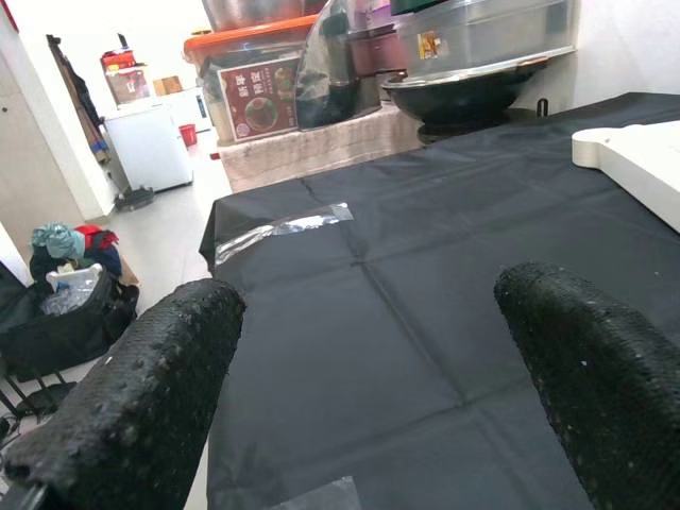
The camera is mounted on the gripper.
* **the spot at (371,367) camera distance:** 27 centimetres
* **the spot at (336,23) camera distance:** 109 centimetres
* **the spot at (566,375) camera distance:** 8 centimetres
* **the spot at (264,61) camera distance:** 108 centimetres
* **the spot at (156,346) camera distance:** 7 centimetres
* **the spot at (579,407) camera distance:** 7 centimetres
